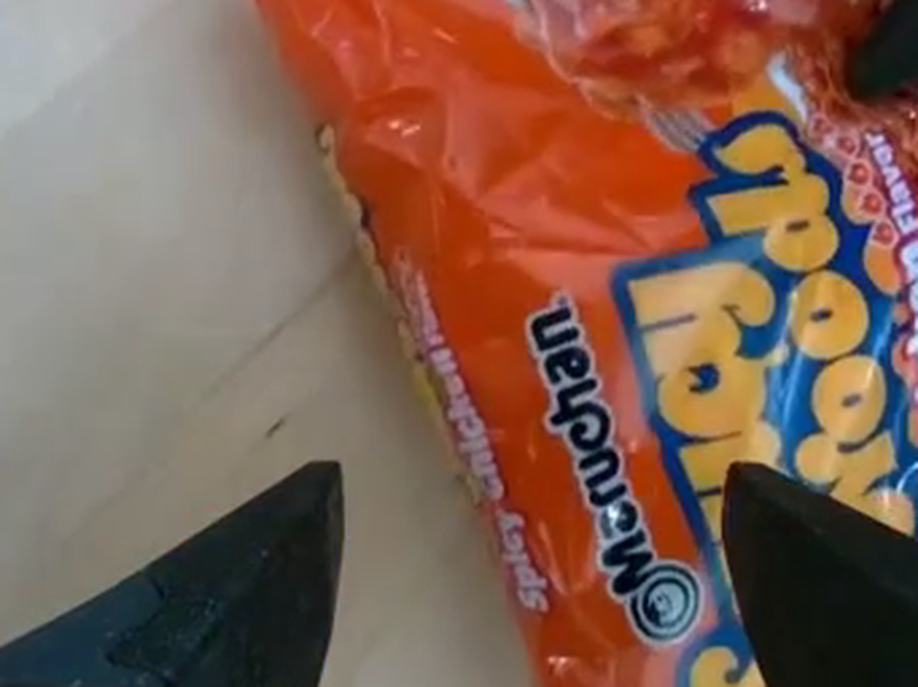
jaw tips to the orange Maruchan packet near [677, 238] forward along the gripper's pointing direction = 0.025 m.
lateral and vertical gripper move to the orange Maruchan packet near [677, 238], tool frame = Right 0.022 m, up 0.027 m.
